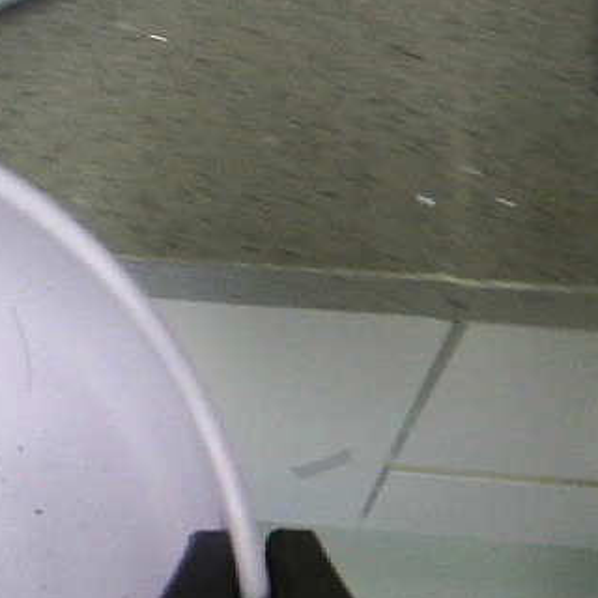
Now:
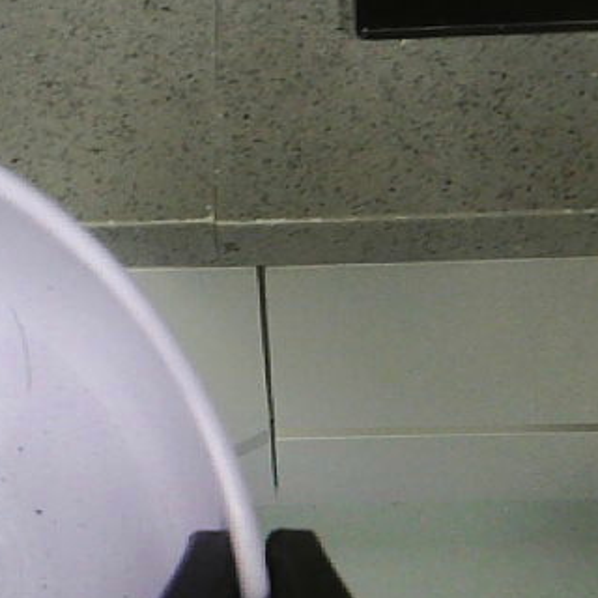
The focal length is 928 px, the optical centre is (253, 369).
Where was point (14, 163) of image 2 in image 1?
[249, 201]
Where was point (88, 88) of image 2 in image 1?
[330, 131]
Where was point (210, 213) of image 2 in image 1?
[442, 270]
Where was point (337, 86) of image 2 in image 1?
[587, 151]
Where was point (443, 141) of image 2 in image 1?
out of view
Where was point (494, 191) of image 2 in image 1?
out of view
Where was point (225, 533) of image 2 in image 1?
on the gripper
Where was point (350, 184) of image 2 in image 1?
[597, 255]
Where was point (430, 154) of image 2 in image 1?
out of view
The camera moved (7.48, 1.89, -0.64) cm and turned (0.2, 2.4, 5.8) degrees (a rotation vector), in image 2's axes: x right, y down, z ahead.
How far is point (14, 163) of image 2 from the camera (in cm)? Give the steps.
Same point in image 1: (249, 201)
Lens distortion: small
Without the rotation = (249, 201) rotated by (-0.2, -2.4, -5.8) degrees = (193, 207)
Disparity in x = 193 − 14 = 179 px
Pixels from centre = 193 − 253 = -60 px
Depth = (focal length × move right − pixels from centre × move ahead) ÷ disparity = (928 × 7.48 − (-60) × (-0.64)) ÷ 179 = (6941.44 − 38.4) ÷ 179 = 6903.04 ÷ 179 = 38.6 cm
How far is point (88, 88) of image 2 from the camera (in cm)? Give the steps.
Same point in image 1: (330, 131)
Lens distortion: small
Without the rotation = (330, 131) rotated by (-0.2, -2.4, -5.8) degrees = (267, 130)
Disparity in x = 267 − 88 = 179 px
Pixels from centre = 267 − 253 = 14 px
Depth = (focal length × move right − pixels from centre × move ahead) ÷ disparity = (928 × 7.48 − 14 × (-0.64)) ÷ 179 = (6941.44 − (-8.96)) ÷ 179 = 6950.4 ÷ 179 = 38.8 cm
